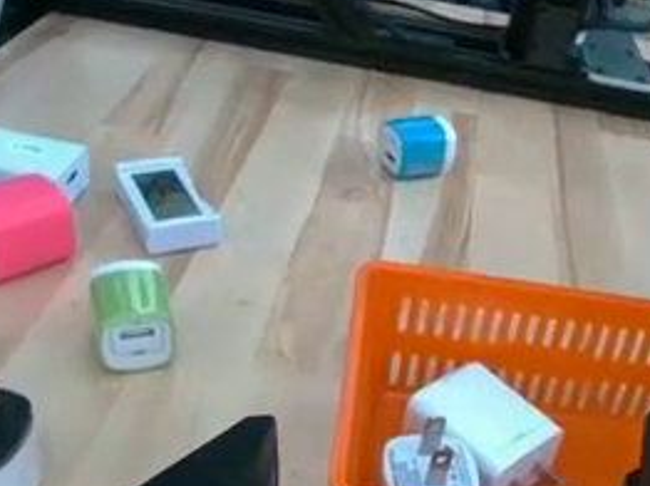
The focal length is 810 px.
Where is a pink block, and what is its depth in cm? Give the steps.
Location: (13, 214)
Edges: (4, 181), (26, 270)
Size in pixels = √((26 - 4)² + (270 - 181)²) = 92 px
Physical size ≈ 3.9 cm
Depth = focal length × physical size / size in pixels = 810 × 3.9 / 92 = 34.3 cm
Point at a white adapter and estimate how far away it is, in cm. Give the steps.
Location: (497, 425)
Edges: (432, 384), (540, 479)
Size in pixels = √((540 - 432)² + (479 - 384)²) = 144 px
Physical size ≈ 5.1 cm
Depth = focal length × physical size / size in pixels = 810 × 5.1 / 144 = 28.7 cm
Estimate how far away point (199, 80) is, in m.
0.532
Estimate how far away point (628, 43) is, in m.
0.634
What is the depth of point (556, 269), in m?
0.424
